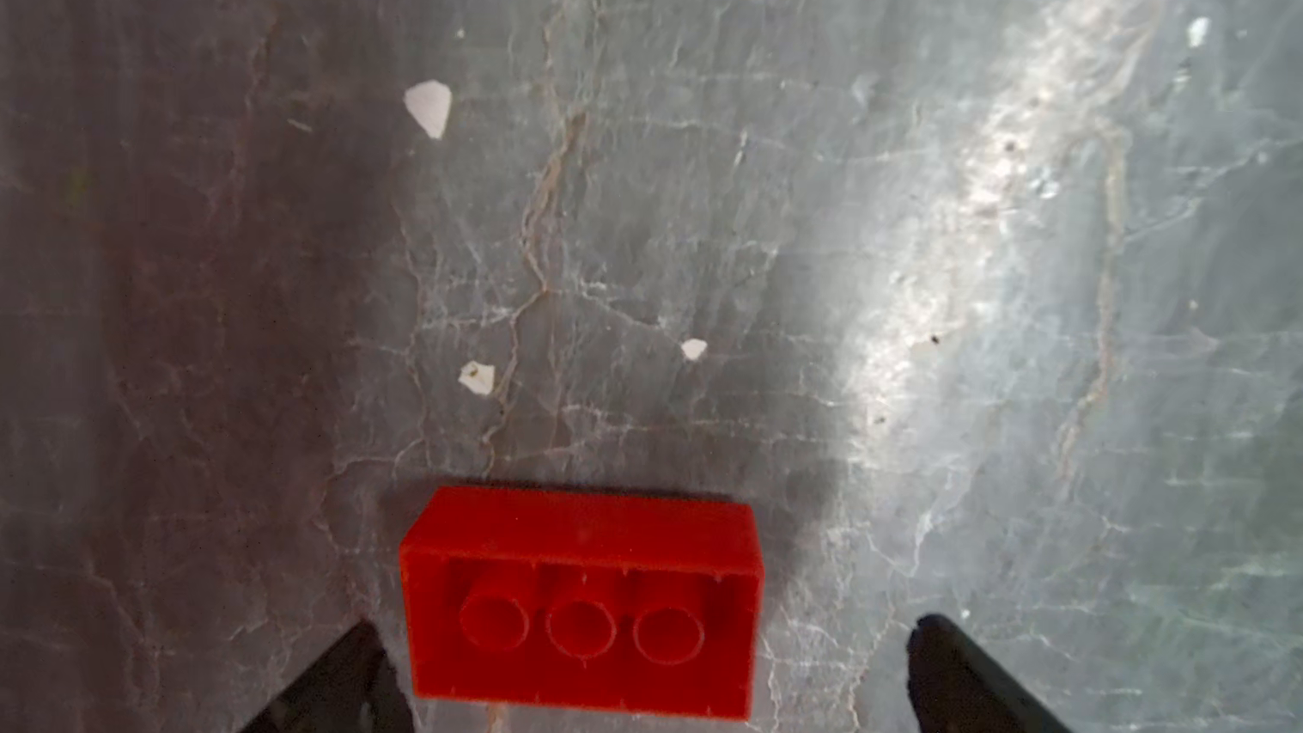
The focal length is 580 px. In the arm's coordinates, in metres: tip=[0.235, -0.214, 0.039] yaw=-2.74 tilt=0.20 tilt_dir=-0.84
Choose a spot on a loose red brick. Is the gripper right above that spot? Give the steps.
Loose red brick: pixel (581, 529)
Where the gripper would land: (653, 603)
Offset right in the picture ≈ -0.014 m
Offset up in the picture ≈ 0.009 m
Picture right, in the arm's axes = (cos(yaw), sin(yaw)) = (cos(-2.74), sin(-2.74)) = (-0.920, -0.391)
Picture up, in the arm's axes = (-sin(yaw), cos(yaw)) = (0.391, -0.920)
Move = offset right × picture right + offset up × picture up = -0.014 × (-0.920, -0.391) + 0.009 × (0.391, -0.920) = (0.016, -0.003) m
Target = tip + move = (0.235, -0.214) + (0.016, -0.003) = (0.251, -0.217) m
Distance to move = √(0.016² + (-0.003)²) = 0.016 m
Lined up (within 0.02 m)? 0.016 < 0.02, so yes
